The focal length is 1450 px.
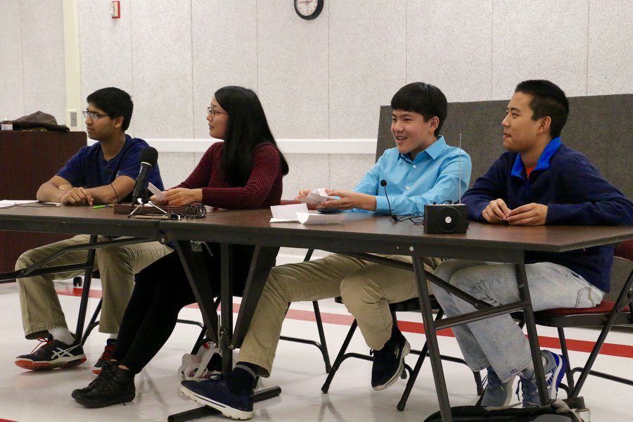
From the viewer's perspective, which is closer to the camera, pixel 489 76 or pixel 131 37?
pixel 489 76

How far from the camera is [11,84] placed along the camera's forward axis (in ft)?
44.2

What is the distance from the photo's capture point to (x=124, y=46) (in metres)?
11.9

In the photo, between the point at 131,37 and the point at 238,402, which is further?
the point at 131,37

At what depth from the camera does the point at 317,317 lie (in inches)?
235

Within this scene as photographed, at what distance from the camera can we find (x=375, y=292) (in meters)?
4.43

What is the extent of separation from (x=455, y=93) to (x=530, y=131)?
4.73 metres

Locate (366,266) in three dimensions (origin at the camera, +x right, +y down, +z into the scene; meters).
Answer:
(0.16, 0.18, 4.71)

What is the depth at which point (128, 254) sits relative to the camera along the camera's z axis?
231 inches

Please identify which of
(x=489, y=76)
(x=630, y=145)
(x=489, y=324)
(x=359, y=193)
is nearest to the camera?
(x=489, y=324)

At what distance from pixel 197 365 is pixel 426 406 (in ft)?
2.68

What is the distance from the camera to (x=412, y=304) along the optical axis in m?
4.59

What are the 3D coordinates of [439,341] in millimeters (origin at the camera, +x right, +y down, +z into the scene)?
(577, 610, 6781)

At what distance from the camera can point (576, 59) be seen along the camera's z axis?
27.7 feet

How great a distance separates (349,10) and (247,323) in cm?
553

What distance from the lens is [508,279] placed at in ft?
13.0

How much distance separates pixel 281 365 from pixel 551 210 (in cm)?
231

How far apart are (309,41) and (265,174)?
4999 mm

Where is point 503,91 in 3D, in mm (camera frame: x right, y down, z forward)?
(1147, -737, 8907)

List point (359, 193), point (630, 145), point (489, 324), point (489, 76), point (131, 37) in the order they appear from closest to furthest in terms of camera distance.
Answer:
point (489, 324) < point (359, 193) < point (630, 145) < point (489, 76) < point (131, 37)

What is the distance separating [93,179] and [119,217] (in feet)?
5.79

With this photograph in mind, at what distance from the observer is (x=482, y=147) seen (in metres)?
7.93
